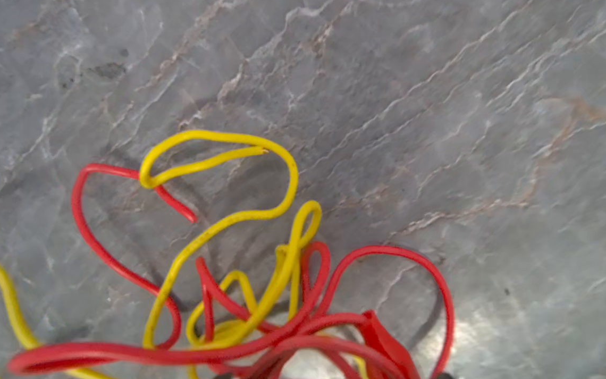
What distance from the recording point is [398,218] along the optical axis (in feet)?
0.42

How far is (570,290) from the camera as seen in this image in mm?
122

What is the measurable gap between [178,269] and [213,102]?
60 millimetres

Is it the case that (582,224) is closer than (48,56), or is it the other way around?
(582,224)

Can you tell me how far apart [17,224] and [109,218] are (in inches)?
1.43

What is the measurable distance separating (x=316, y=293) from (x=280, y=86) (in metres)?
0.07

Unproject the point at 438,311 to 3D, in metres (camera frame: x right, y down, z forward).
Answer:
(0.051, 0.042, 0.129)

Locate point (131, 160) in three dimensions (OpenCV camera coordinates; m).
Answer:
(-0.063, -0.010, 0.139)

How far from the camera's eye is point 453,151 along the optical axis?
12.4 cm

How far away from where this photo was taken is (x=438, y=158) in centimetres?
12.5

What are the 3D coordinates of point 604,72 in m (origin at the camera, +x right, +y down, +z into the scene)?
(0.105, -0.038, 0.116)

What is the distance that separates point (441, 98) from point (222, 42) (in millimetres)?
81

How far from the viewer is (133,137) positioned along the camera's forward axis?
138mm

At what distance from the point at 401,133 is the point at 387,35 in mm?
33

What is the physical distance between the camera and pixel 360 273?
0.13 meters

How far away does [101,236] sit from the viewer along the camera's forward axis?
0.468 feet

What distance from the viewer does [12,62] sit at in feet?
0.47

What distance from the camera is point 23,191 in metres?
0.14

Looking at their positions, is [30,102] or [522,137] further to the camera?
[30,102]

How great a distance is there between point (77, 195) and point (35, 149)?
0.075 ft
